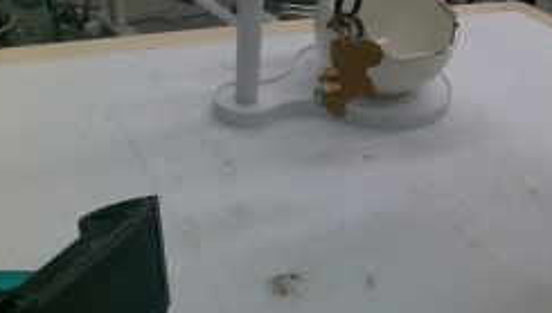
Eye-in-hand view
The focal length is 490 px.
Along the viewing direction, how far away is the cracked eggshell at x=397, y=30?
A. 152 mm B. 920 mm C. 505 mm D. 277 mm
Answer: C
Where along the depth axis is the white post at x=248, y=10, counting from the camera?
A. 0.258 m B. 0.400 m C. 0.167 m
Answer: B
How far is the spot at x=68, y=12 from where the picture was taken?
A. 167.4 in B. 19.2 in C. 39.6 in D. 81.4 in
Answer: D
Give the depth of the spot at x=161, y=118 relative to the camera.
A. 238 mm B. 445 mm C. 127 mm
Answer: B
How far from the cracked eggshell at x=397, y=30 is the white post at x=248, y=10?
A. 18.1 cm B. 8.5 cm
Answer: A
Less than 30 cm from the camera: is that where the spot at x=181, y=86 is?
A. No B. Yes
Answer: A
